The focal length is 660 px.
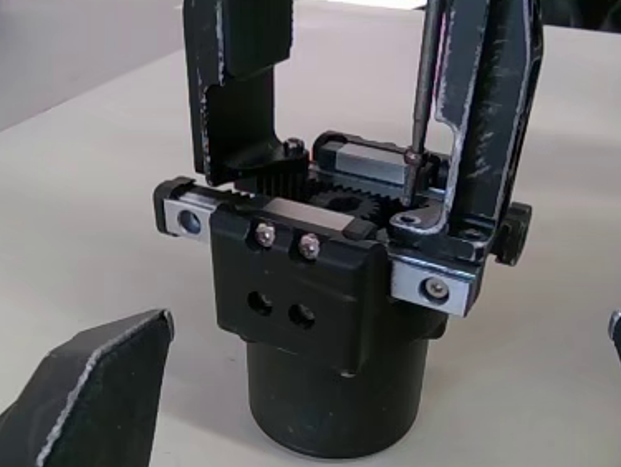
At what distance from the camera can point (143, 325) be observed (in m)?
0.092

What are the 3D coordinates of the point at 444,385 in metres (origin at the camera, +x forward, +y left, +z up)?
(0.185, -0.039, -0.044)

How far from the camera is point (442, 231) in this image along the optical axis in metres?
0.127

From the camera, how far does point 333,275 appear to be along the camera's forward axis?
0.411 feet

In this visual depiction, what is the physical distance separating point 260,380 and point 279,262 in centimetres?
4.4

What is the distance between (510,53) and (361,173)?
2.21 inches

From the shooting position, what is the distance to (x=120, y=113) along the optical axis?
382 mm

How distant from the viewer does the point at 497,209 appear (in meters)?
0.126

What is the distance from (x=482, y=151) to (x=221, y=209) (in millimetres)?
53

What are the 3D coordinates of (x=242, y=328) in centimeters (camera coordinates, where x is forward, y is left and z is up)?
(14.1, 1.5, -2.0)

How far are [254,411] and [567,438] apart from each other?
84 millimetres

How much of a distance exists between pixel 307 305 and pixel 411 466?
5.7cm

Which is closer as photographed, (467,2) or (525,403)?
(467,2)

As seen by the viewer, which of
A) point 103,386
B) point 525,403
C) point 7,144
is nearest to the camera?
point 103,386

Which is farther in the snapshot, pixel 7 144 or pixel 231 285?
pixel 7 144

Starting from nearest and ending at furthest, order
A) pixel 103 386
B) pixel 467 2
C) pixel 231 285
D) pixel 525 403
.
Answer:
pixel 103 386
pixel 467 2
pixel 231 285
pixel 525 403

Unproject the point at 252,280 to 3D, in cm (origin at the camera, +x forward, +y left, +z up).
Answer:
(13.5, 1.2, -1.0)

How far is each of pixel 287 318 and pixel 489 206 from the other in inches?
1.83

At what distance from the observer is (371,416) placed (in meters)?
0.156

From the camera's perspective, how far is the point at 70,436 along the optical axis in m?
0.066

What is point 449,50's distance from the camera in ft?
0.375

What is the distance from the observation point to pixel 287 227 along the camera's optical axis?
12.9 centimetres

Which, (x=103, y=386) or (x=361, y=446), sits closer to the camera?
(x=103, y=386)
